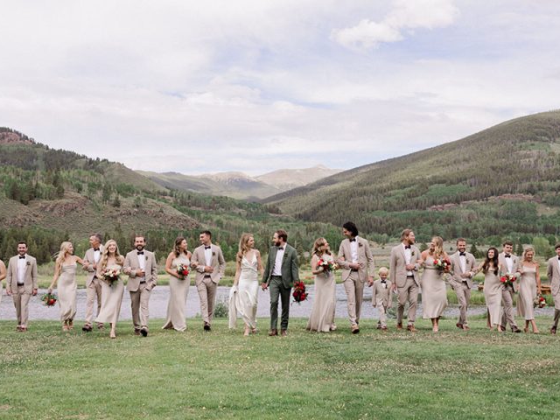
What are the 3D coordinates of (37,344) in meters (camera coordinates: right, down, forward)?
(-6.93, 3.84, 19.17)

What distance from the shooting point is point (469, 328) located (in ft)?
77.9

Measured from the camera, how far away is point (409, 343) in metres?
18.3

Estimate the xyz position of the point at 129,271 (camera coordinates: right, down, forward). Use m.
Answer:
(-4.79, 1.96, 21.39)

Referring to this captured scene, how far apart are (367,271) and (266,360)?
603cm

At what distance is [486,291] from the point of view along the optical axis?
926 inches

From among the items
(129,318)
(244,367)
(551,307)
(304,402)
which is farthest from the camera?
(551,307)

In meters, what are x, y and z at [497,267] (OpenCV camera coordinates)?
(7.32, 1.93, 23.19)

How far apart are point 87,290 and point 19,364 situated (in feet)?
18.8

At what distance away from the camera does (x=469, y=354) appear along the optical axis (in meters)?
16.5

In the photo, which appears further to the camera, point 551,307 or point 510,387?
point 551,307

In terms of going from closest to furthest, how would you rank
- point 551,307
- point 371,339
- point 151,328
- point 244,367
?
point 244,367, point 371,339, point 151,328, point 551,307

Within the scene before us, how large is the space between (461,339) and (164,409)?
10.8 m

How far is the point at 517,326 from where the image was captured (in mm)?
23717

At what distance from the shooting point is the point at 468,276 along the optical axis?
76.5 feet

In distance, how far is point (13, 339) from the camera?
2016 cm

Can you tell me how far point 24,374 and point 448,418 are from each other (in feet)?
29.6

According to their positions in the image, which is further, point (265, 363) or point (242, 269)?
point (242, 269)

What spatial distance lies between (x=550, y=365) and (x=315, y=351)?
5.50 metres

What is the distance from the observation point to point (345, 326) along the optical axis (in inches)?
907

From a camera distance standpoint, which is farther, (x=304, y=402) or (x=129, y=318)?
(x=129, y=318)

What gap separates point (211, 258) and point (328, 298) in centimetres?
411

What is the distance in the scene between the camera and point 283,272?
67.0 feet
